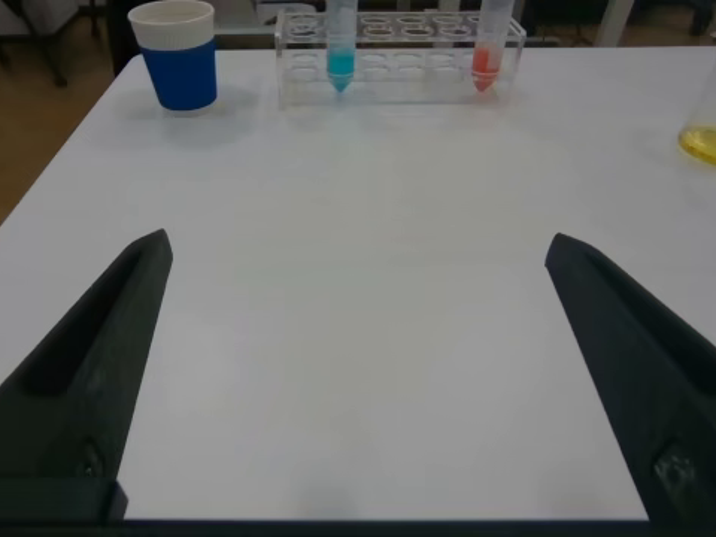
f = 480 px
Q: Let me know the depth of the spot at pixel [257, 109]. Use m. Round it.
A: 0.49 m.
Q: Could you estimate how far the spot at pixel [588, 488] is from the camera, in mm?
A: About 228 mm from the camera.
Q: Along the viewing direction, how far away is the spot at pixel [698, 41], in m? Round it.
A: About 2.82 m from the camera.
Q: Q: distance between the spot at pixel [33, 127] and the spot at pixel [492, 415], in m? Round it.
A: About 2.28 m apart.
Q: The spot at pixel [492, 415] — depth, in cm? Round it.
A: I'd estimate 25 cm.
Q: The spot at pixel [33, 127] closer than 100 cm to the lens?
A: no
